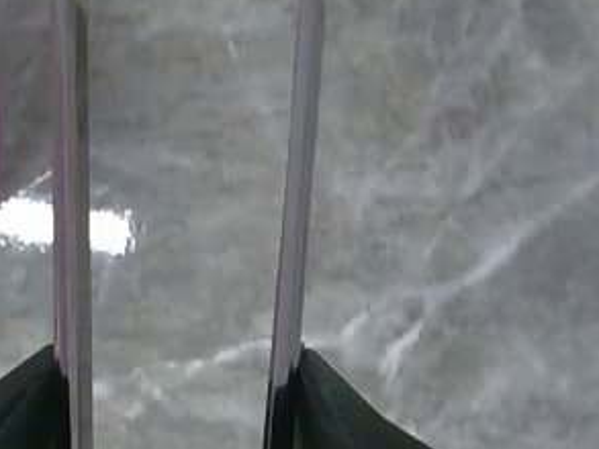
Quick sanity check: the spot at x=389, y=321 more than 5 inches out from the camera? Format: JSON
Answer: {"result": true}
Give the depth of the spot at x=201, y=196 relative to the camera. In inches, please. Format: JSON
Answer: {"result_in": 9.6}
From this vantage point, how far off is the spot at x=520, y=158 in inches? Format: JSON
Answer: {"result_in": 9.2}
